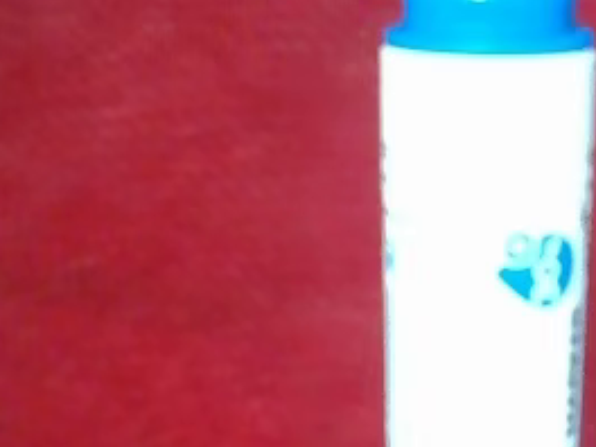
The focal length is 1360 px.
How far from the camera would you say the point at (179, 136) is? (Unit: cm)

21.5 centimetres

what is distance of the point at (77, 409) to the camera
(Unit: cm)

23.0 centimetres

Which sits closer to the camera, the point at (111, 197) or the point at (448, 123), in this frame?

the point at (448, 123)

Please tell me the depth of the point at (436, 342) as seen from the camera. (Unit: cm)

10.1 centimetres

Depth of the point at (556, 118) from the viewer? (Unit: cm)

9.7 centimetres

